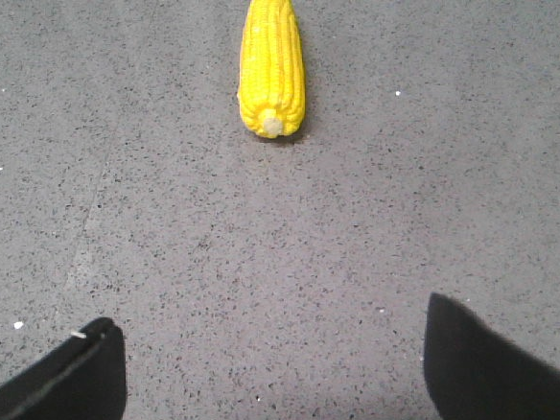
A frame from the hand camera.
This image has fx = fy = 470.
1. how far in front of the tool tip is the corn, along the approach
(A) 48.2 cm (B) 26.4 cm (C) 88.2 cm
B
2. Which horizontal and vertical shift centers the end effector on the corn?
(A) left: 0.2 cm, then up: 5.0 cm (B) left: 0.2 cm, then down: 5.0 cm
A
